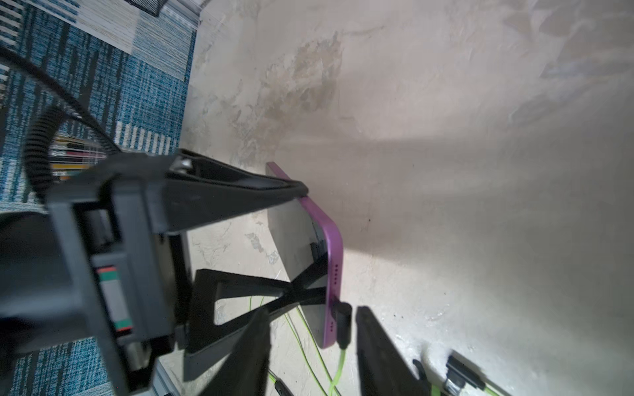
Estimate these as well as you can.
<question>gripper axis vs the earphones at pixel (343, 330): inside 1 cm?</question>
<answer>No</answer>
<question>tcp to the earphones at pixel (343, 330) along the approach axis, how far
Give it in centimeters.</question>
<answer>About 0.7 cm</answer>
